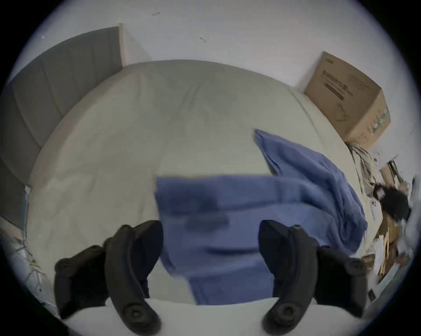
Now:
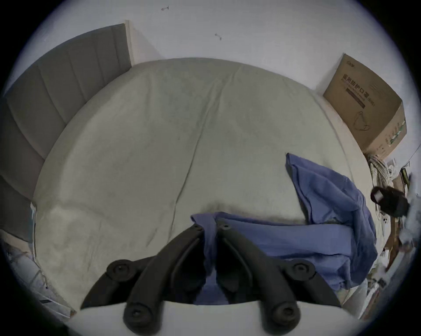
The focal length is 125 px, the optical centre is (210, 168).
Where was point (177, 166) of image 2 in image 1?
[161, 139]
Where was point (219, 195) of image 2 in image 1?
[194, 158]
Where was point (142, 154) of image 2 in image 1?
[133, 132]
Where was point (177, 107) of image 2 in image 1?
[163, 99]
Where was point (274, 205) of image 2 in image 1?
[244, 168]
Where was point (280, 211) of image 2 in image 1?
[250, 173]
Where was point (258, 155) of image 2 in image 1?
[229, 132]
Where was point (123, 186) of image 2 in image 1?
[116, 156]
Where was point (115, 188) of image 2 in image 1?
[109, 158]
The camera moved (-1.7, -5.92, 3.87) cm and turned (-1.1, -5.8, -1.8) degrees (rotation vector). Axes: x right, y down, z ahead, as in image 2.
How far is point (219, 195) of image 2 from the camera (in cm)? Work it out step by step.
Same point in image 1: (194, 158)
Lens distortion: small
Without the rotation = (194, 158) rotated by (1.1, 5.8, 1.8) degrees = (207, 155)
Shift in y = 155 - 195 = -40 px
Pixels from centre = 155 - 168 = -13 px
Depth = (focal length × move down - pixels from centre × move ahead) / shift = (125 × (-5.92) - (-13) × 3.87) / (-40) = (-740 - (-50.31)) / (-40) = -689.69 / (-40) = 17.2 cm
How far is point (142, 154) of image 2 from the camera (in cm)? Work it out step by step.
Same point in image 1: (133, 132)
Lens distortion: too large to triangulate
Estimated depth ≈ 19.4 cm
